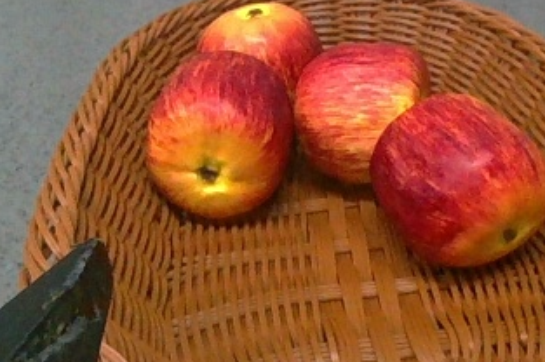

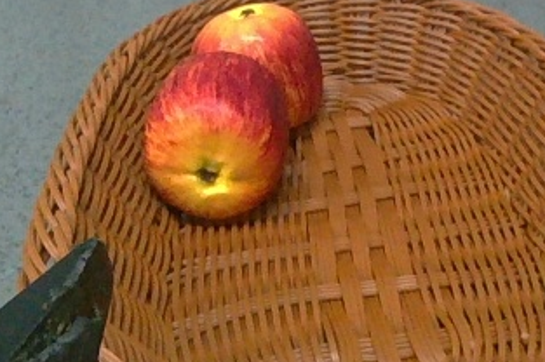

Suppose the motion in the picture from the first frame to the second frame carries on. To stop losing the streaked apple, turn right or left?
Left

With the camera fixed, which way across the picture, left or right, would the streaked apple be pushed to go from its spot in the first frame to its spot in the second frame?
Left

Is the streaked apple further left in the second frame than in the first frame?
Yes

